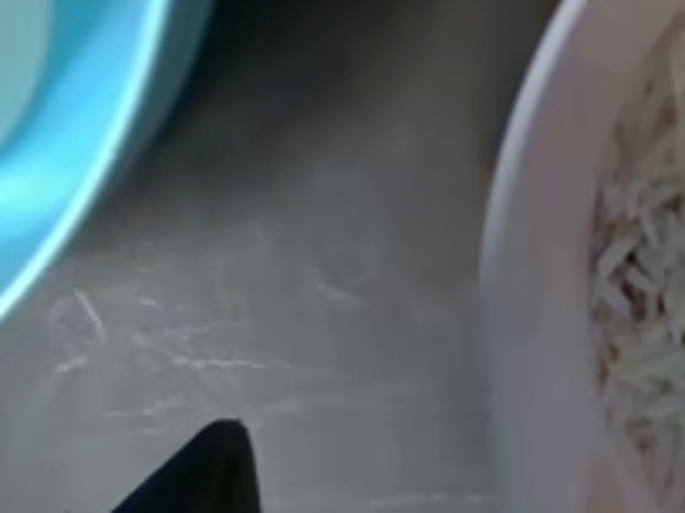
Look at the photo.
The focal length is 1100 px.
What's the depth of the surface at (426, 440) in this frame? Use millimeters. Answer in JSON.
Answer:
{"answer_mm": 152}
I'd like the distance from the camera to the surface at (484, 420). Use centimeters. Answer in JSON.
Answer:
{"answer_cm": 15.0}
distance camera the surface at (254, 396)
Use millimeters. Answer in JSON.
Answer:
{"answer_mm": 156}
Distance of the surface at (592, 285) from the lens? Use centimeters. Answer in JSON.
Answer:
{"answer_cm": 13.5}
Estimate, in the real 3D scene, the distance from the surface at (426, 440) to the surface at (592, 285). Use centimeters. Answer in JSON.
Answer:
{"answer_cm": 3.3}
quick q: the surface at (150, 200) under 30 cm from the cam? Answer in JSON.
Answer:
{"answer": true}
